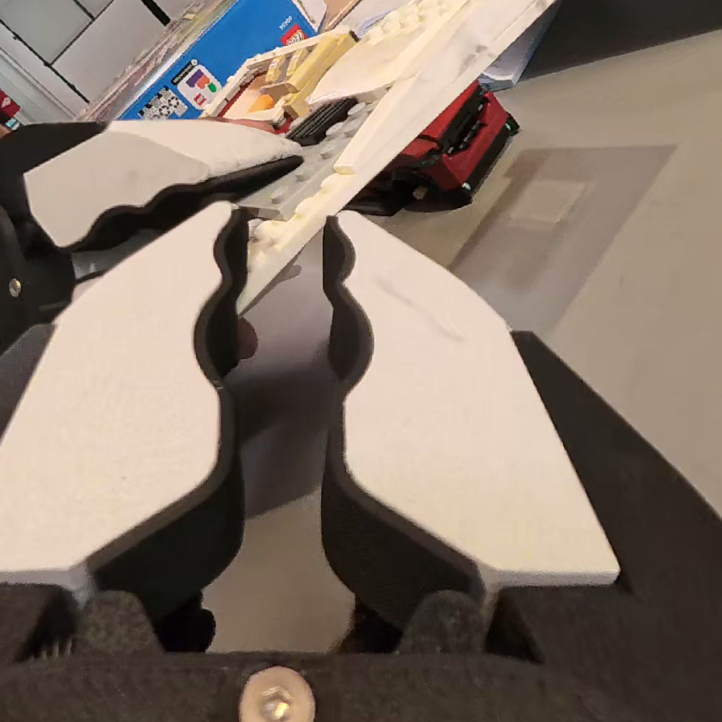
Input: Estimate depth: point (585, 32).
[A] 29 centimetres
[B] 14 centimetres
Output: [A]
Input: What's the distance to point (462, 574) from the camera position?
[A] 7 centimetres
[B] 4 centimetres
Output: [A]
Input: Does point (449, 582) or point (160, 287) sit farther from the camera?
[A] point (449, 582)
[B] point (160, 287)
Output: [B]
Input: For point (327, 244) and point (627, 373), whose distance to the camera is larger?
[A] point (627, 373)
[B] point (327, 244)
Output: [A]
